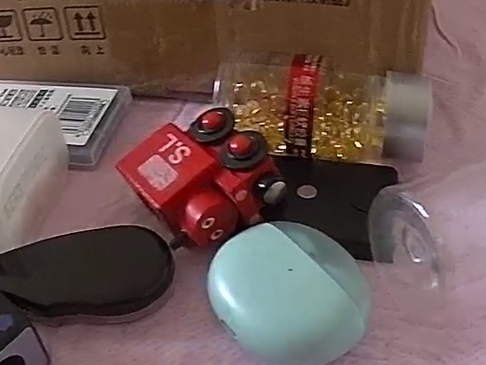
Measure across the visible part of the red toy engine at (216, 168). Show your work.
Physical size: about 4.8 cm
Opposite edges: (157, 213), (260, 136)
Size in pixels = sqrt((260 - 157)^2 + (213 - 136)^2) = 129 px
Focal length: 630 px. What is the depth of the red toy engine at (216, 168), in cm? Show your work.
Depth = focal length * physical size / size in pixels = 630 * 4.8 / 129 = 23.4 cm
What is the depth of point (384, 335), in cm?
22.2
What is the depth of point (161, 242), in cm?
23.6
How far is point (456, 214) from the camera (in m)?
0.209
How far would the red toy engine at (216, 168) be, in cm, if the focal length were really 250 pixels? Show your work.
Depth = focal length * physical size / size in pixels = 250 * 4.8 / 129 = 9.3 cm
